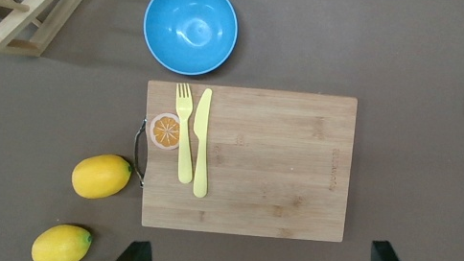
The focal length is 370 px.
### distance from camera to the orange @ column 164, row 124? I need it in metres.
About 0.583 metres

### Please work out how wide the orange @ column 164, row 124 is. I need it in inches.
About 1.8 inches

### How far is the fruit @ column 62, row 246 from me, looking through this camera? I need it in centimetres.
About 55.9 centimetres

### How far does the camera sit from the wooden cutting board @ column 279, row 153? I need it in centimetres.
About 59.3 centimetres

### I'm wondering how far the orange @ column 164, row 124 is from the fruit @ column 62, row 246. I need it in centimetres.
About 23.7 centimetres

